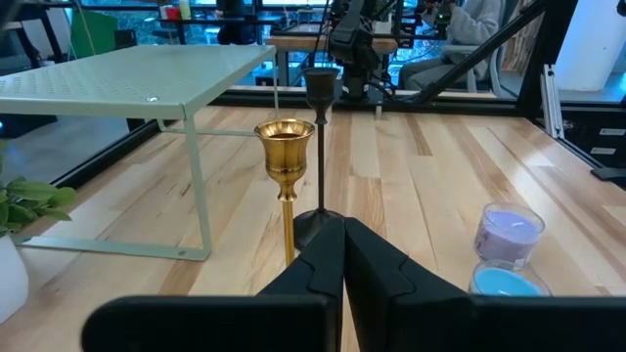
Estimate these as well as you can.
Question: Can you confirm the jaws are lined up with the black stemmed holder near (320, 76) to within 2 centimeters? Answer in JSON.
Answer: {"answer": false}

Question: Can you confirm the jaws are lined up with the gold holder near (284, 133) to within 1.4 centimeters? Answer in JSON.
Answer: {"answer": false}

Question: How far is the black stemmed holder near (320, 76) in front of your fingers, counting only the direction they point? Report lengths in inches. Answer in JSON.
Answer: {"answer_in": 7.0}

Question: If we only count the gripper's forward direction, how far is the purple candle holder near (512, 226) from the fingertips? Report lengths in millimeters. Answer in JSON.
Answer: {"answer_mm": 174}

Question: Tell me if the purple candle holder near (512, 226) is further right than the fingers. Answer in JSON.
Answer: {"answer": true}

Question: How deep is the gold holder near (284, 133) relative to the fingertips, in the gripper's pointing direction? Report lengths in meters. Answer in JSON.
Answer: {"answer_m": 0.084}

